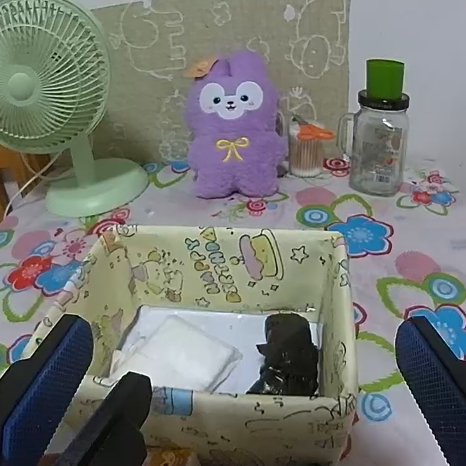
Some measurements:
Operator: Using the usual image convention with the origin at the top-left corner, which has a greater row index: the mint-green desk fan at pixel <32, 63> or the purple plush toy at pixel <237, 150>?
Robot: The purple plush toy
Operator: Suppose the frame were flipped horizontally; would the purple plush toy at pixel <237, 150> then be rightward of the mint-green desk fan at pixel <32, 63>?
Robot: No
